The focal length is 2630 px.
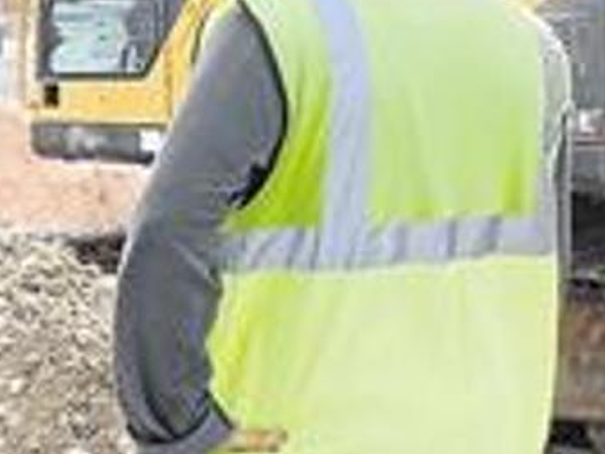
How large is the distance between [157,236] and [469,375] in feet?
1.29

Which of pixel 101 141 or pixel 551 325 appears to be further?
pixel 101 141

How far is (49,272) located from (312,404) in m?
3.86

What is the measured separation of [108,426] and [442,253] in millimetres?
2841

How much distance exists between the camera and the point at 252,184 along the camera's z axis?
2.93 m

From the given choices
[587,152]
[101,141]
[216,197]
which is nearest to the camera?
[216,197]

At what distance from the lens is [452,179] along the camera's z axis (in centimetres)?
301

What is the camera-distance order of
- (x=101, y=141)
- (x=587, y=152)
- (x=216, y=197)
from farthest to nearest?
(x=101, y=141), (x=587, y=152), (x=216, y=197)

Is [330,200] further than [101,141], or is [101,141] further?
[101,141]

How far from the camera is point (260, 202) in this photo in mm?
2951

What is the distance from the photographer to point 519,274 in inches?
121

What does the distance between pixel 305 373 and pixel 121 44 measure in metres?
6.39

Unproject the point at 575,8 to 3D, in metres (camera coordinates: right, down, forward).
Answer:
(0.78, -0.62, 7.56)

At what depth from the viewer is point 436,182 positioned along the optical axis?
300cm

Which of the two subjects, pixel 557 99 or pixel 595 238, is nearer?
pixel 557 99

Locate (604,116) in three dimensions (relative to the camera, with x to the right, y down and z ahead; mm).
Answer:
(849, -312, 7482)

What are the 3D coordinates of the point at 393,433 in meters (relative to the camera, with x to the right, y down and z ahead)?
(0.10, 0.23, 2.96)

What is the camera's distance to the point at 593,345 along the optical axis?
26.8 ft

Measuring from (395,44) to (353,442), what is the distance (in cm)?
45

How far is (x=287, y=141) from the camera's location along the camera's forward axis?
292 cm

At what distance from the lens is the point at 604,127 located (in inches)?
295

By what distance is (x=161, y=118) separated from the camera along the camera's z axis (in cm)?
913

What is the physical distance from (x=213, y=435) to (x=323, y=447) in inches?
4.9
